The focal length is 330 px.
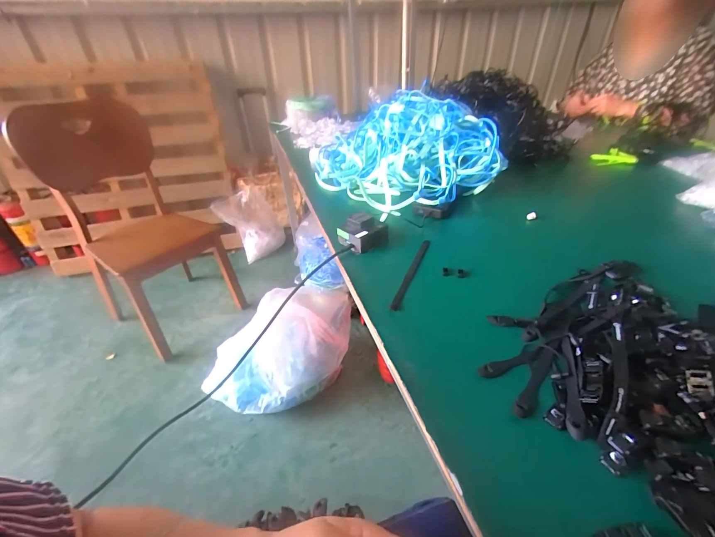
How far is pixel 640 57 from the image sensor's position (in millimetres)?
1276

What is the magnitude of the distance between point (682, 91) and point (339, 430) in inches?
68.36

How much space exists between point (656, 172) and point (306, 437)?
1299mm

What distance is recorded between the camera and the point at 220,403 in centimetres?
115.1

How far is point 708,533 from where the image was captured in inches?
9.70

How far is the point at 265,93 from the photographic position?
2.319 metres

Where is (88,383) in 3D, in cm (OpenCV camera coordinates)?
(-108.8, 46.4, 132.2)

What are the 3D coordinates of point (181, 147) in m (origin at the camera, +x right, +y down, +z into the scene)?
(-1.157, -0.791, 2.147)

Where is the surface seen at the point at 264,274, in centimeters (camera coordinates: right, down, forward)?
(-54.0, 3.7, 189.7)

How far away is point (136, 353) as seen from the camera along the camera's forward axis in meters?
1.387

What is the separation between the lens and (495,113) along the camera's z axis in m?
1.159

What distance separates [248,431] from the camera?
1.090 meters

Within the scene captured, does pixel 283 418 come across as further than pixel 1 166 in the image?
No

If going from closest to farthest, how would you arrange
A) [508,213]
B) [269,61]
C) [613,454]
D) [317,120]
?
[613,454], [508,213], [317,120], [269,61]

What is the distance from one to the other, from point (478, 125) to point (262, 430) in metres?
1.122

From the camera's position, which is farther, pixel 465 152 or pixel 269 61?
pixel 269 61

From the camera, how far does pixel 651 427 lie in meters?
0.313

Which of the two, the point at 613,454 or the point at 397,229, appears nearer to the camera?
the point at 613,454

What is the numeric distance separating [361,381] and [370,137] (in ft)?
2.789

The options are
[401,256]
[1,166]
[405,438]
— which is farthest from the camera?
[1,166]

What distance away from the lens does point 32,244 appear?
1897 mm

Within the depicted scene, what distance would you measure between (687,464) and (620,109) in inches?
60.67

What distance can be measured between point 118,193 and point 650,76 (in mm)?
2648
